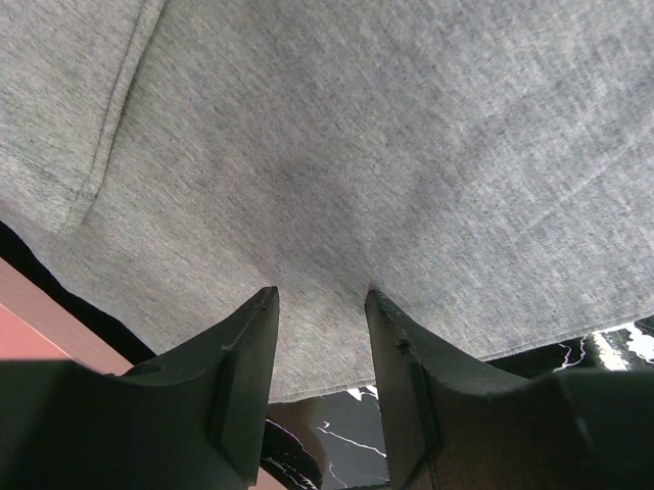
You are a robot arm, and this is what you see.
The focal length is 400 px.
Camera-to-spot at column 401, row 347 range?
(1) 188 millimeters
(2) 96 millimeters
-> 2
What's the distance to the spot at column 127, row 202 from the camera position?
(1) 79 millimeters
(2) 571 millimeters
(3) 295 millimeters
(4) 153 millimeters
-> 4
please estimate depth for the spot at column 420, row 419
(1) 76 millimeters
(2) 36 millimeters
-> 1
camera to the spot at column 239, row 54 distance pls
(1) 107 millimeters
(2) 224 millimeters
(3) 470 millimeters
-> 1
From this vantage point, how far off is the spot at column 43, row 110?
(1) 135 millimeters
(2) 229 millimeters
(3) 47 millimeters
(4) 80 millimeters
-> 1
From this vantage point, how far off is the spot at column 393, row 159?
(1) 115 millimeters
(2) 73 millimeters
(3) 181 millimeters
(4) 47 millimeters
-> 1
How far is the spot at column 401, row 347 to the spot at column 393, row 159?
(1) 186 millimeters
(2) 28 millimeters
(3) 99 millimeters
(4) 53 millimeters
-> 4
